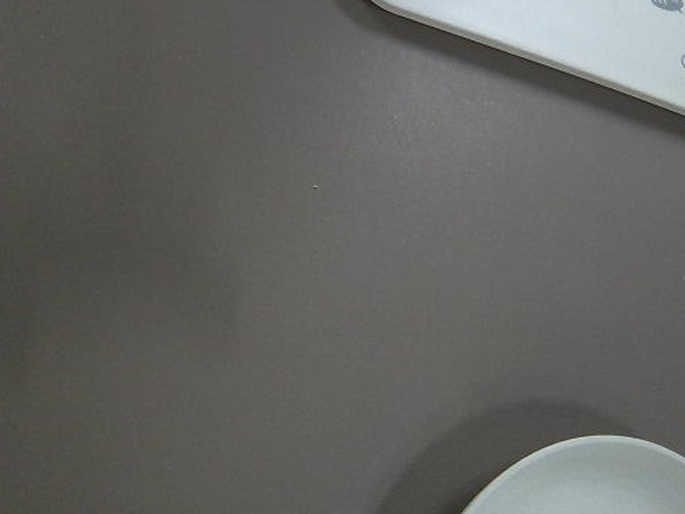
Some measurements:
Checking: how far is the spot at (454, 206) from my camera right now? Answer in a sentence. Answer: Seen from the camera, the spot at (454, 206) lies at a depth of 0.317 m.
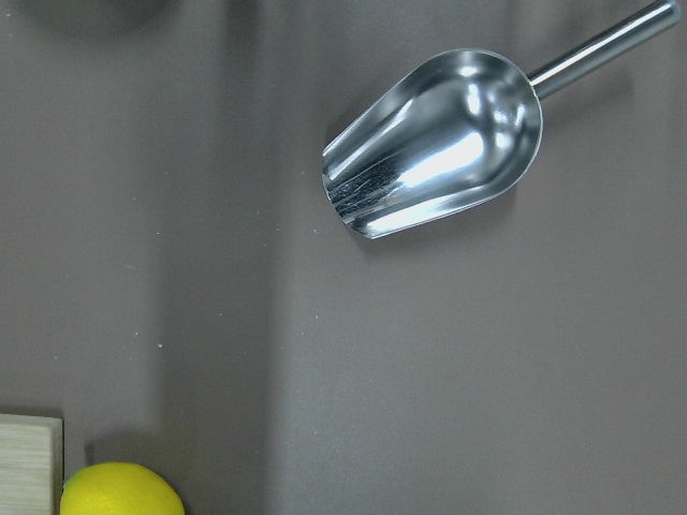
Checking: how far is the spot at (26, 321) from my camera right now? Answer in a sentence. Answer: Seen from the camera, the spot at (26, 321) lies at a depth of 0.370 m.
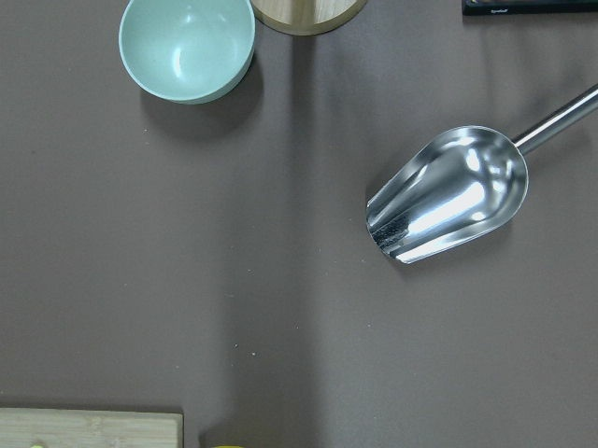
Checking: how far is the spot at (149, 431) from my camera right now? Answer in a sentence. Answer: Seen from the camera, the spot at (149, 431) lies at a depth of 0.421 m.
